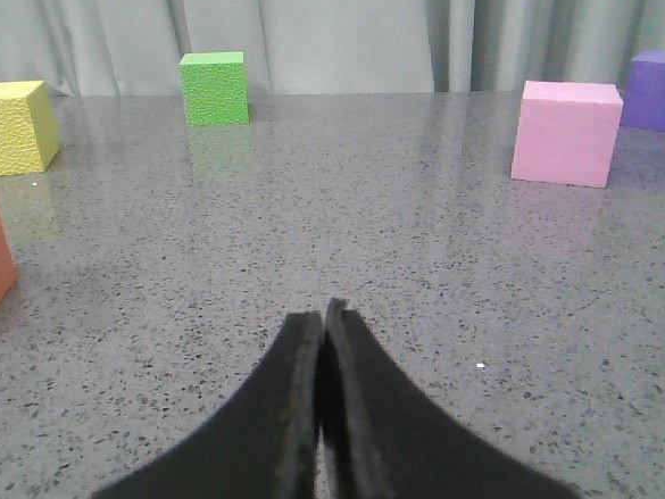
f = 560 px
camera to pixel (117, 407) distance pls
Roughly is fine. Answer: approx. 8 inches
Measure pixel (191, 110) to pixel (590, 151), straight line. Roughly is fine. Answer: approx. 14 inches
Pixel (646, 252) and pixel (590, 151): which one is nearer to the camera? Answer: pixel (646, 252)
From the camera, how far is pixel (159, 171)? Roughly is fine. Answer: approx. 17 inches
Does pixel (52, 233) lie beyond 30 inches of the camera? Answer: no
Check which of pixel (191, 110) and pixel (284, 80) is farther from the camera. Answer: pixel (284, 80)
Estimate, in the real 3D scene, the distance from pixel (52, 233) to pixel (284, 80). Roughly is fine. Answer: approx. 16 inches
